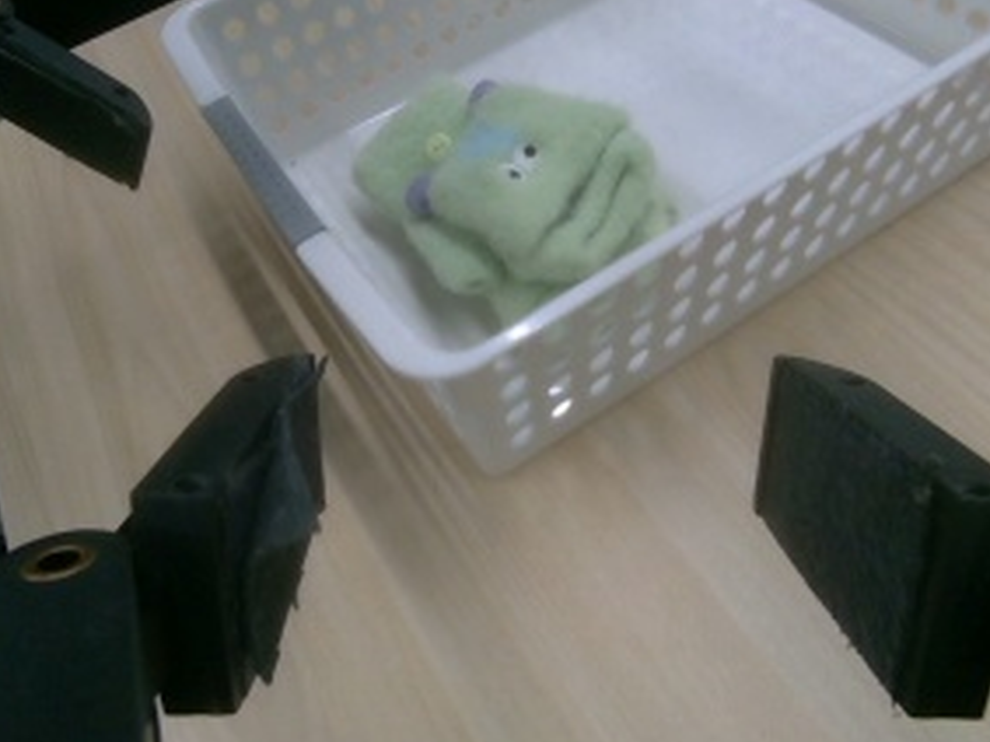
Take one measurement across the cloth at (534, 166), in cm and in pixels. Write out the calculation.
Actual span ≈ 8.3 cm
Edges: (424, 254), (610, 106)
Span in the image = √((610 − 424)² + (254 − 106)²) = 238 px
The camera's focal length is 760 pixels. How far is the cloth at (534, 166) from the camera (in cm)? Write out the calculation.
Depth = focal length × actual span / span in the image = 760 × 8.3 / 238 = 26.5 cm
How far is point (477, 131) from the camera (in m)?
0.28
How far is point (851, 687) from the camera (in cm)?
20.4
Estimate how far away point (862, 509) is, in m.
0.08
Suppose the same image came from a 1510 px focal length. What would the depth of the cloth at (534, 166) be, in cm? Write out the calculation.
Depth = focal length × actual span / span in the image = 1510 × 8.3 / 238 = 52.7 cm
